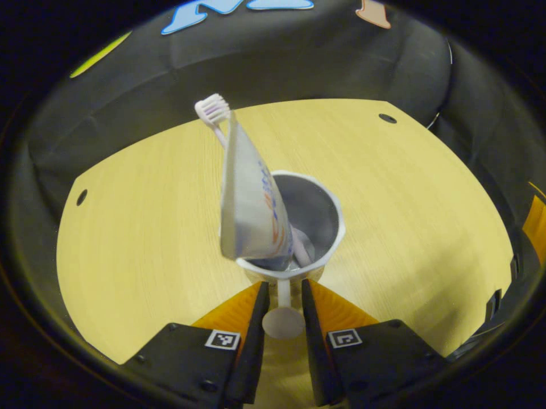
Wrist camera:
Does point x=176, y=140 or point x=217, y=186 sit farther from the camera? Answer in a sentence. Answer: Point x=176, y=140 is further.
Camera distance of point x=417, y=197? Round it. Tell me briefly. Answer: 24 cm, roughly.
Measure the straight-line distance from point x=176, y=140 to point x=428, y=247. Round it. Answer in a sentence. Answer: I get 56 cm.
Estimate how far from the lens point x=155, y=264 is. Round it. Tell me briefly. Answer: Around 21 cm.
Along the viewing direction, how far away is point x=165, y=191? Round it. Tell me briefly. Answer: Around 28 cm.
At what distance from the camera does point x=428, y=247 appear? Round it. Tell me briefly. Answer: Close to 19 cm.
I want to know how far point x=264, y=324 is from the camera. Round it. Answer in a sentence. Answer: The depth is 8 cm.
